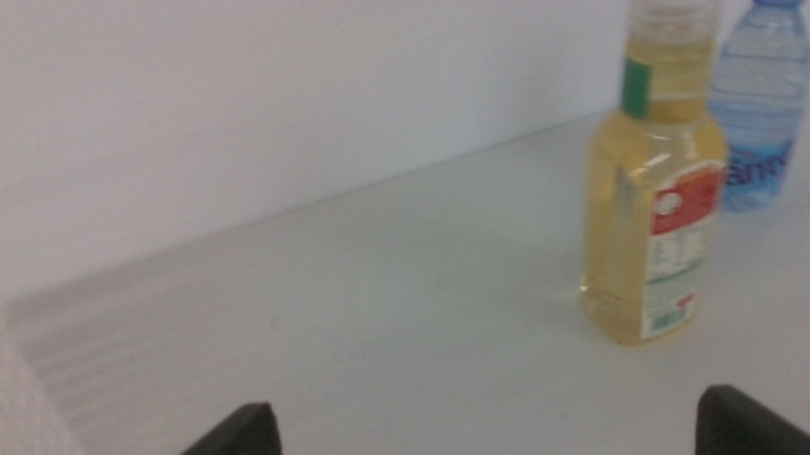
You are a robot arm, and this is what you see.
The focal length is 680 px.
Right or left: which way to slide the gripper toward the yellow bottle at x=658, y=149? right
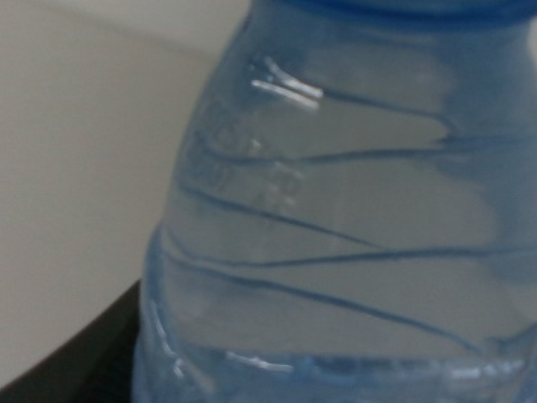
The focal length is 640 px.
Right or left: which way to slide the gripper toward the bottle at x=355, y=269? right
